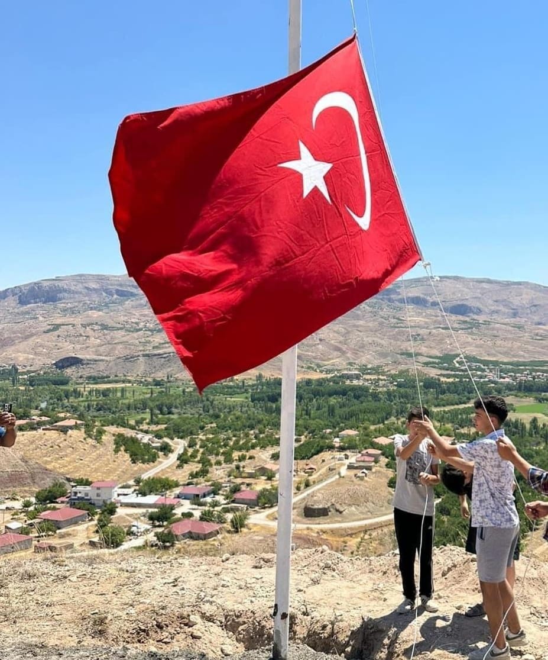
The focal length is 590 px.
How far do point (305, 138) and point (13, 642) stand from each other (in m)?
4.91

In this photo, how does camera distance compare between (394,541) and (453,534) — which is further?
(453,534)

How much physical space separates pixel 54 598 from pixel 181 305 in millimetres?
4232

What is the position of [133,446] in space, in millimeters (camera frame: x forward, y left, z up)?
(62062, 14694, -12163)

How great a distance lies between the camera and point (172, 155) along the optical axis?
4324 millimetres

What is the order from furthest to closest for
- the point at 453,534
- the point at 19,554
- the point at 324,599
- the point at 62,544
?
the point at 62,544 → the point at 453,534 → the point at 19,554 → the point at 324,599

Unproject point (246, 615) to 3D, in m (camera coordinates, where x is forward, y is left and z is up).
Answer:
(5.75, 0.26, -2.76)

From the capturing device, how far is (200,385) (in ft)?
12.1

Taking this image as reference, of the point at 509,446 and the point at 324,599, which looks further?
the point at 324,599

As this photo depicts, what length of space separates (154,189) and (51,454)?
55.0 meters

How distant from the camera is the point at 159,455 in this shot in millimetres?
63656

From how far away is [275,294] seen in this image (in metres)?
3.97

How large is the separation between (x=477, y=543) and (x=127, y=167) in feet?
12.3

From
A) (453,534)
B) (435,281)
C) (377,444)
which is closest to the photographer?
(435,281)

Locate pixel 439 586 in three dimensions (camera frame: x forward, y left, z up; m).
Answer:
(6.17, -1.72, -2.66)

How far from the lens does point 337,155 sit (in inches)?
171

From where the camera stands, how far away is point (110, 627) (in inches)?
217

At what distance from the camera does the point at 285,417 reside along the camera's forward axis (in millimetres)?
4387

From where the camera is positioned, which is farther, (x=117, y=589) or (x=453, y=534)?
(x=453, y=534)

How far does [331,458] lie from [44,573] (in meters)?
49.7

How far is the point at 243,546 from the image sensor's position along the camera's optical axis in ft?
40.1

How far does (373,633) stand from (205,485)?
4533cm

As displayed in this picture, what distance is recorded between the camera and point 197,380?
367 centimetres
